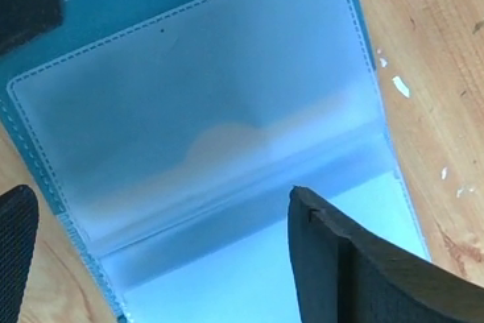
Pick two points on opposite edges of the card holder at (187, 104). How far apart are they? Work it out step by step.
Physical size ≈ 9.8 cm
Opposite edges: (78, 246), (382, 111)
Size in pixels = √((382 - 78)² + (246 - 111)²) = 333 px
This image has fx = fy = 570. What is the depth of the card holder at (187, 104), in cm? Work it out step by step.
Depth = focal length × physical size / size in pixels = 570 × 9.8 / 333 = 16.8 cm
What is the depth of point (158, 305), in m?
0.175
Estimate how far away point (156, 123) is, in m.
0.157
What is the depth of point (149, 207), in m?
0.164
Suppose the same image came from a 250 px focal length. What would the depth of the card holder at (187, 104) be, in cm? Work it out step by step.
Depth = focal length × physical size / size in pixels = 250 × 9.8 / 333 = 7.4 cm
